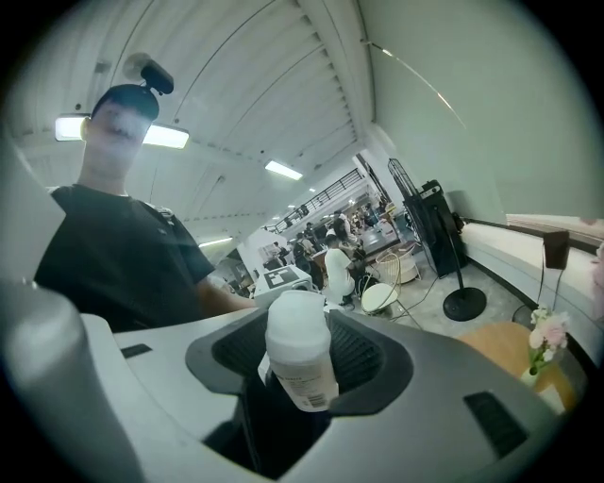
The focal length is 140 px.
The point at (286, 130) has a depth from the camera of 196.1 cm.
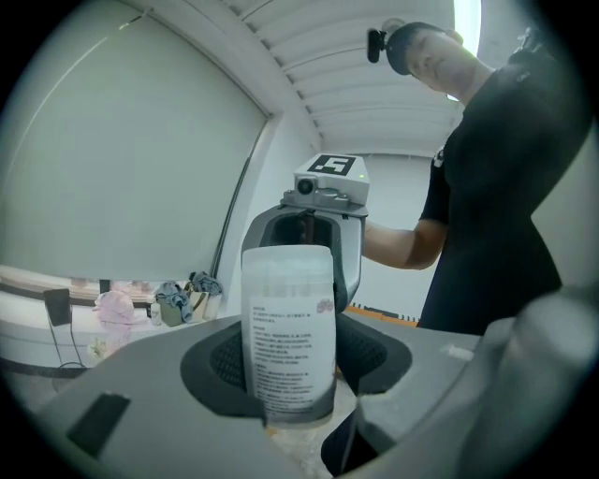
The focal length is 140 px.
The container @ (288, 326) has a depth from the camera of 6.5 cm.
